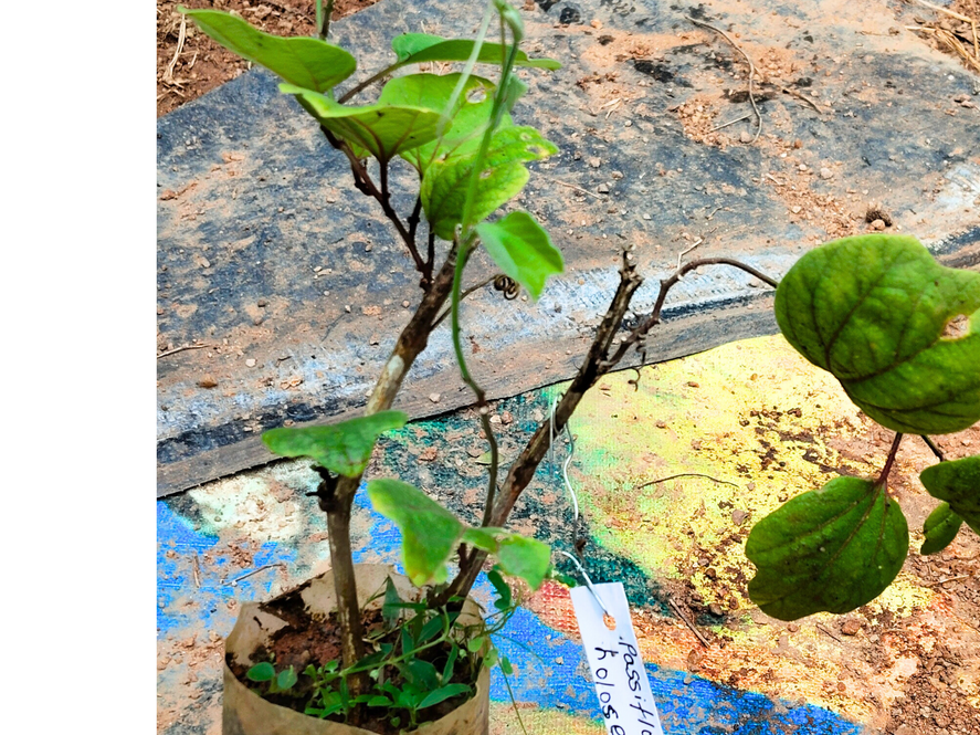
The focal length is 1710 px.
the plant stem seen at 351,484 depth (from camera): 0.575 meters
